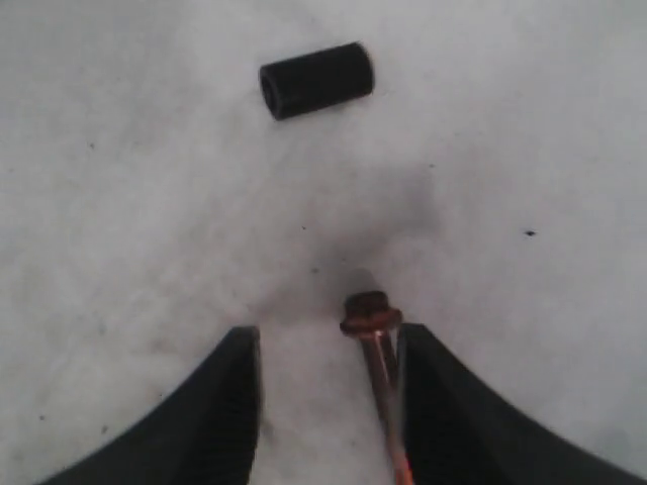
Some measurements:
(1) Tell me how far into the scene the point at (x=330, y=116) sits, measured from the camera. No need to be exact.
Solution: about 0.18 m
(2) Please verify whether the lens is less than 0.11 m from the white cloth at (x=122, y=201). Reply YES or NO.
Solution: NO
